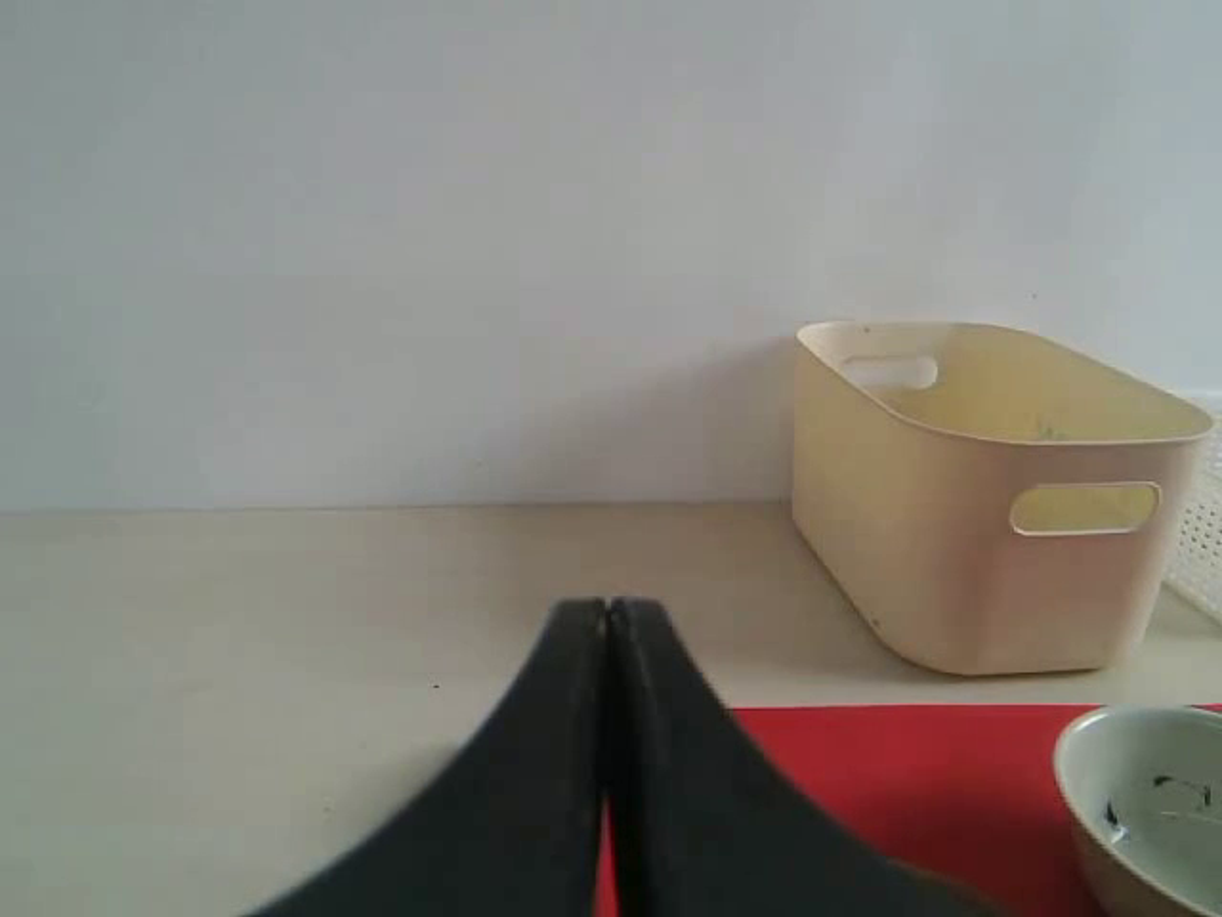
The cream bin is roughly 24.4 cm across.
From the viewpoint of this photo, the cream bin is 46.7 cm away.
